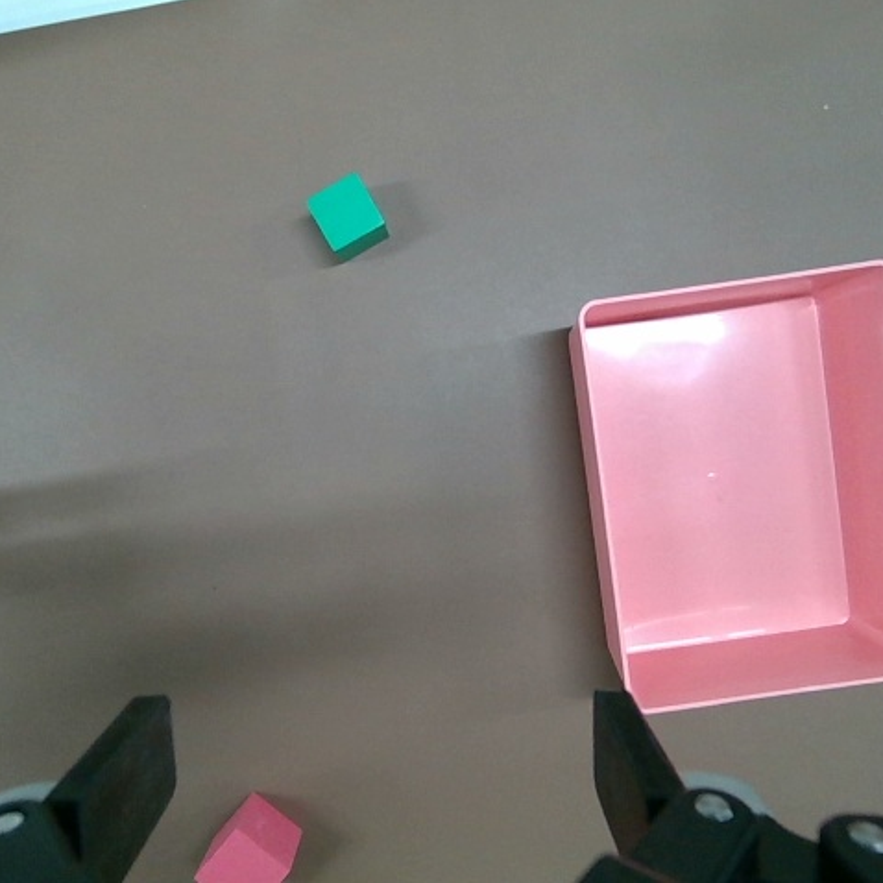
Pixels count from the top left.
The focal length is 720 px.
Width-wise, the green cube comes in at 5.0 centimeters.
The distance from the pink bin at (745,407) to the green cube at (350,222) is 37.9 centimeters.
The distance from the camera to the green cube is 58.2 centimeters.
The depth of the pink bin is 63.2 centimeters.
